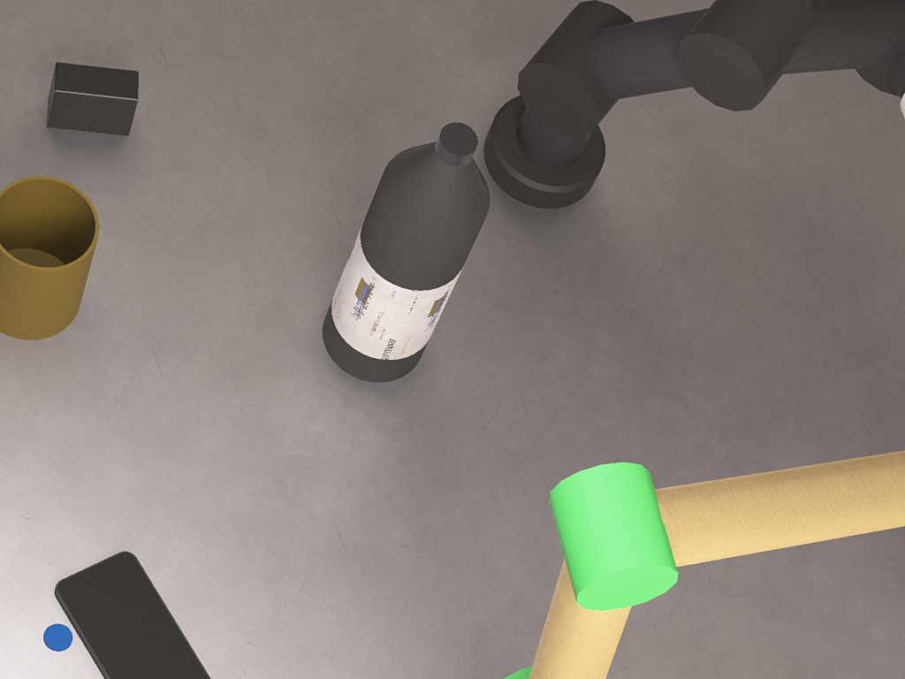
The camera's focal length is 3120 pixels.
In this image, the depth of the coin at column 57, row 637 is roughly 8 ft.
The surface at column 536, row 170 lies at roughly 9 ft from the camera.
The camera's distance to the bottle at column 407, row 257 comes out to 8 ft.
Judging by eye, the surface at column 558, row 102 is 9 ft from the camera.
